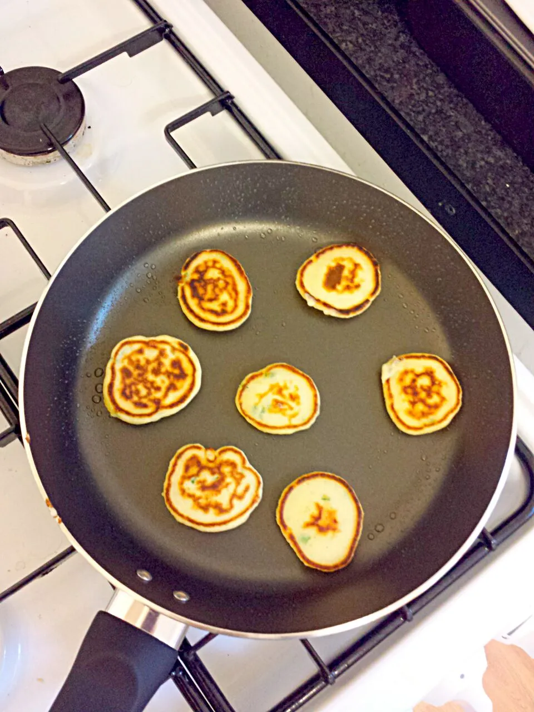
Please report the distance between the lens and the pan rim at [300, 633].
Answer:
45.5 centimetres
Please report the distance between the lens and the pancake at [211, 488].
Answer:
51.0 centimetres
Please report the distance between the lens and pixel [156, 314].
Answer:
55.0 centimetres
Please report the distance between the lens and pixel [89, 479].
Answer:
51.5 centimetres
